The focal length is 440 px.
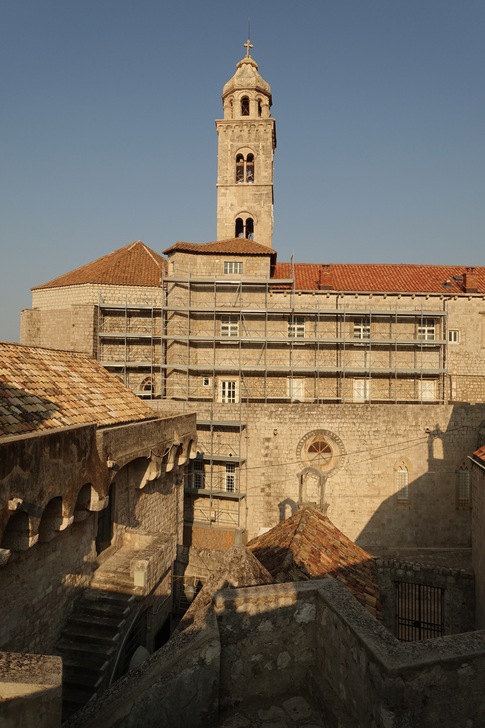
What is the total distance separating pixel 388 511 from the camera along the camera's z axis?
17344 millimetres

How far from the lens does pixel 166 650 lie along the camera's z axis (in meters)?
3.70

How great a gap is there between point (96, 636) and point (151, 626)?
214cm

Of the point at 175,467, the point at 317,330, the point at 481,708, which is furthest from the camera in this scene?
the point at 317,330

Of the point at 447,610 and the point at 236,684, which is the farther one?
the point at 447,610

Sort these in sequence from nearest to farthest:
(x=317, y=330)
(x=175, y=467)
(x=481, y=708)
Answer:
(x=481, y=708), (x=175, y=467), (x=317, y=330)

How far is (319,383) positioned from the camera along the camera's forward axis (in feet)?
77.2

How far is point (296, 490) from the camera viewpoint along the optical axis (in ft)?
57.5

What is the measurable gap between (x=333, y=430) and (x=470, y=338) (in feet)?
37.1

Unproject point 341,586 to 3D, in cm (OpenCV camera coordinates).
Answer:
(94, 212, 419)

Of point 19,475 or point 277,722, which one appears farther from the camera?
point 19,475

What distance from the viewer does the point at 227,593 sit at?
4.01 m

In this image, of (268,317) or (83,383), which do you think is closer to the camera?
(83,383)

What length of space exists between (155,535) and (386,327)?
58.0 ft

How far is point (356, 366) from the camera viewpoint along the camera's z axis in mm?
23453

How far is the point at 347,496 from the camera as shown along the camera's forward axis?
17484 mm

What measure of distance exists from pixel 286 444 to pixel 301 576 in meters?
11.0

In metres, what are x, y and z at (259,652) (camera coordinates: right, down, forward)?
(0.15, 2.56, 3.92)

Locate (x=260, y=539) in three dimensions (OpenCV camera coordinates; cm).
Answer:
(43, 408, 1027)

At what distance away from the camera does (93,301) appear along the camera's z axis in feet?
77.1

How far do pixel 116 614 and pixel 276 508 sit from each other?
10.8 metres

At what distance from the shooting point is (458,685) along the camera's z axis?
306cm

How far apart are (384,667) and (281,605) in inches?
47.9
